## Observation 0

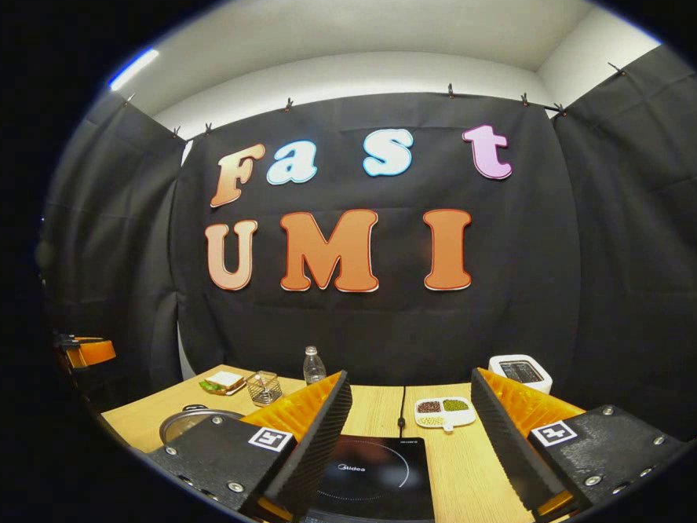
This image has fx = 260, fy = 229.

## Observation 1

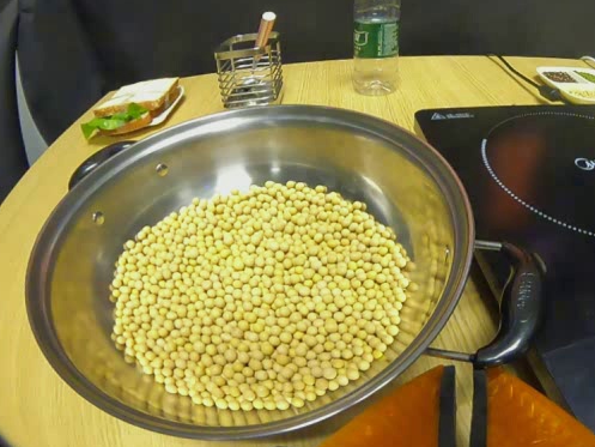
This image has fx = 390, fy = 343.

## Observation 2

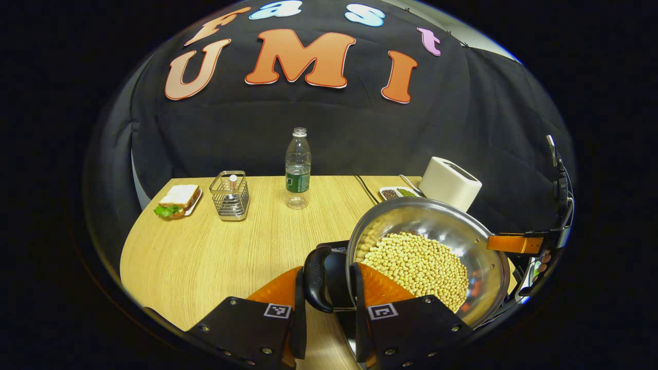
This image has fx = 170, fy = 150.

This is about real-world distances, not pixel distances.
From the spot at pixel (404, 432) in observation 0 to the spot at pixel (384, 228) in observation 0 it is 728 mm.
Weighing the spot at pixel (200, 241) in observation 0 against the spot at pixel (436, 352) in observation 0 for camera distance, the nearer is the spot at pixel (436, 352) in observation 0.
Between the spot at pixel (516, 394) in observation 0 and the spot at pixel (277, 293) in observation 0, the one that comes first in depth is the spot at pixel (516, 394) in observation 0.
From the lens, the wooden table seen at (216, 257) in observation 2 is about 254 mm away.
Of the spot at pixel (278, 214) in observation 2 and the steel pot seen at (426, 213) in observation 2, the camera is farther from the spot at pixel (278, 214) in observation 2.
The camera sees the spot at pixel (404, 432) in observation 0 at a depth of 474 mm.
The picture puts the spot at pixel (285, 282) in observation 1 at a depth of 247 mm.
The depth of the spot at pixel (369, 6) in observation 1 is 420 mm.
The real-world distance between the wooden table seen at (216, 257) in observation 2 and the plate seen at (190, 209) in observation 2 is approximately 190 mm.
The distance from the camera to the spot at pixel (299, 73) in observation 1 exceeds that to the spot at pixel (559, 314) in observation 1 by 462 mm.
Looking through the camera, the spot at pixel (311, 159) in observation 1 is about 311 mm away.
